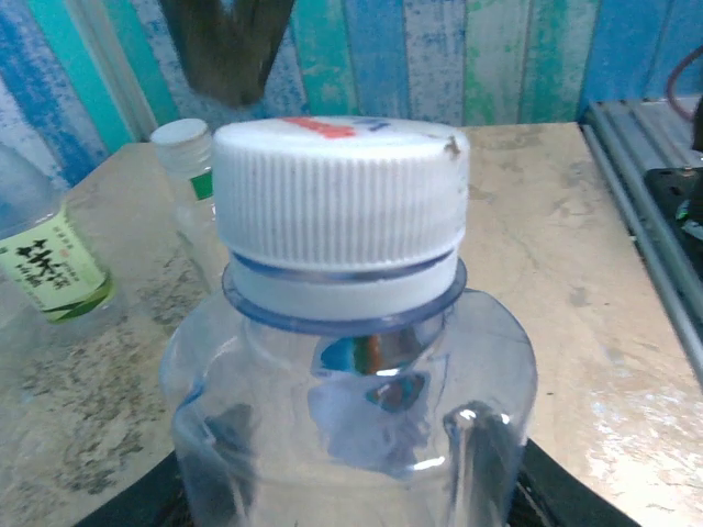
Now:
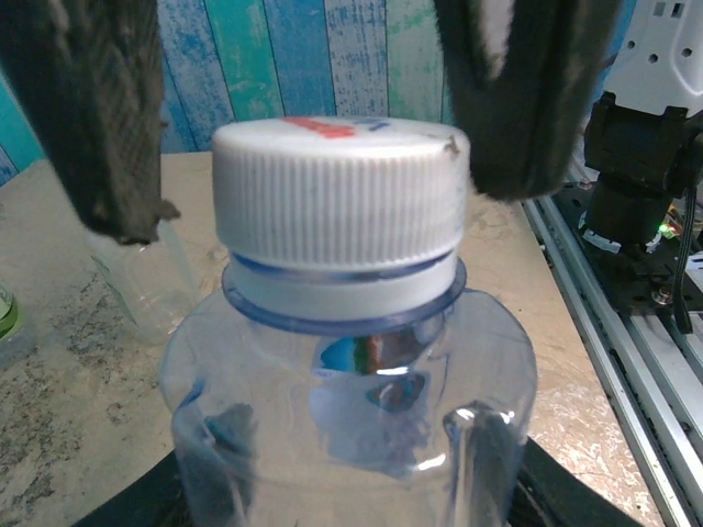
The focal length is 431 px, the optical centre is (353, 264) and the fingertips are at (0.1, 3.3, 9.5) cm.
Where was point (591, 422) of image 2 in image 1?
[690, 429]
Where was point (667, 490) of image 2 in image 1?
out of view
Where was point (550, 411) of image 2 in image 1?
[641, 414]
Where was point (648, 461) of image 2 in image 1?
out of view
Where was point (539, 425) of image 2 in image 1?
[627, 428]
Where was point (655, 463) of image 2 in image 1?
out of view
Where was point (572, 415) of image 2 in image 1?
[667, 421]
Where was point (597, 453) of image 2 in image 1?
[696, 465]
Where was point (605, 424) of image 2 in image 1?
out of view
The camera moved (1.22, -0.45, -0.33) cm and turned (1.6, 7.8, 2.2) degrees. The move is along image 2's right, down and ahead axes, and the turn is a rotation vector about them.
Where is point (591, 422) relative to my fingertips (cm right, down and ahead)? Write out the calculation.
In image 1: (690, 429)
Lens distortion: small
With the camera's turn undone = (690, 429) rotated by (-1.6, -7.8, -2.2) degrees = (612, 416)
Shift in x = 612 - 591 = 21 px
Pixels from centre = 612 - 353 = 259 px
Depth = (focal length * move right - pixels from centre * move ahead) / shift = (431 * 1.22 - 259 * (-0.33)) / 21 = (525.82 - (-85.47)) / 21 = 611.29 / 21 = 29.1 cm
Right of the camera: about 16.3 cm
Down from the camera: about 10.8 cm
Offset = (right, down, depth) - fingertips = (16.3, 10.8, 29.1) - (0.1, 3.3, 9.5) = (16.2, 7.5, 19.6) cm
Is that point where the fingertips would close? no
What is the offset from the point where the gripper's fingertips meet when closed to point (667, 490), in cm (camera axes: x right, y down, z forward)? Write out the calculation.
In image 1: out of view, so can't triangulate
Estimated depth: about 25.1 cm
Right of the camera: about 18.6 cm
Down from the camera: about 13.4 cm
Offset = (right, down, depth) - fingertips = (18.6, 13.4, 25.1) - (0.1, 3.3, 9.5) = (18.5, 10.1, 15.6) cm
Is that point where the fingertips would close? no
